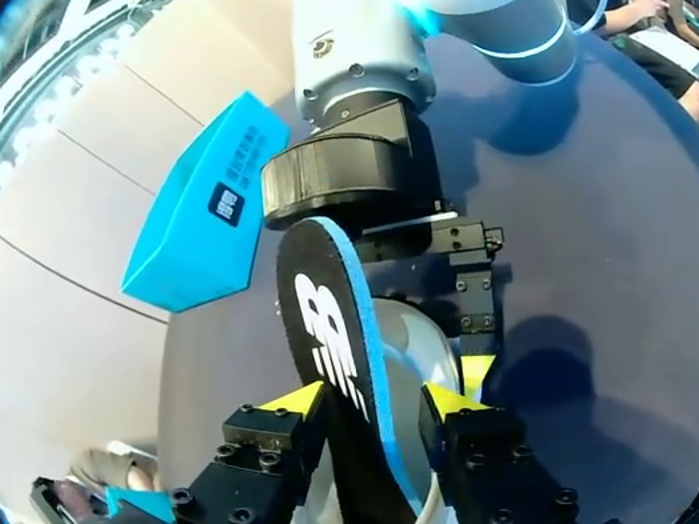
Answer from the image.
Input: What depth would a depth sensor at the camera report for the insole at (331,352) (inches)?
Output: 4.0 inches
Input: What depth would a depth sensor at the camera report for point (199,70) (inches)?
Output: 65.3 inches
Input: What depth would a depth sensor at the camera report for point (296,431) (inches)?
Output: 3.0 inches
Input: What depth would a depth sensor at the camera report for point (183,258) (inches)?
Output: 12.2 inches
